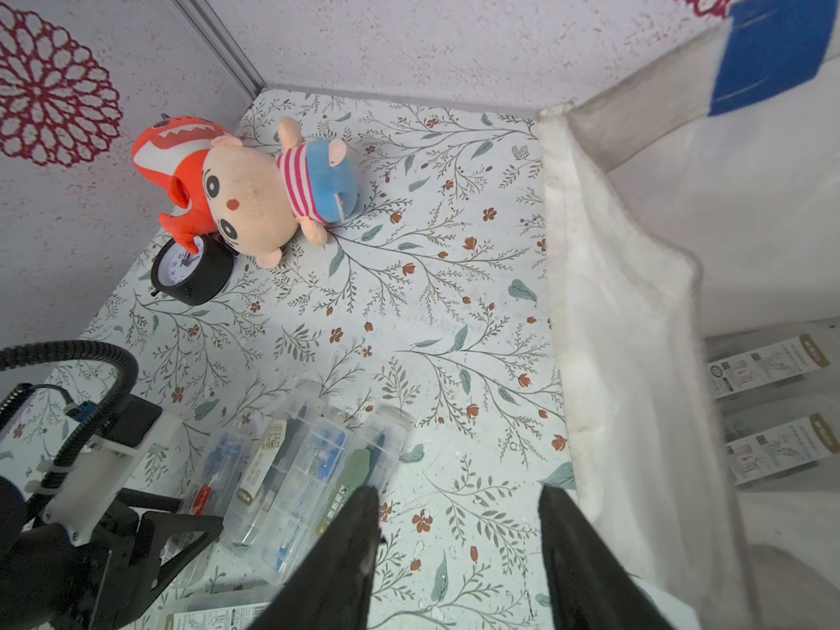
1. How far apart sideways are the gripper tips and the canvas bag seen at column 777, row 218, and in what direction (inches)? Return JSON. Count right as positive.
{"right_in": 7.4}
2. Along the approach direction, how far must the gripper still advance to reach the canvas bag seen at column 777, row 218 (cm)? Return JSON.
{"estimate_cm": 15.0}
